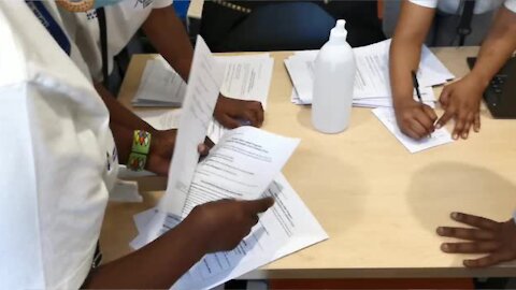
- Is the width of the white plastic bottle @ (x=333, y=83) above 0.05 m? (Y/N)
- Y.
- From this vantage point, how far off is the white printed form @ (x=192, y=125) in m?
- Around 1.26 m.
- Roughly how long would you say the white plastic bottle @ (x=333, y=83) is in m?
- Around 0.21 m.
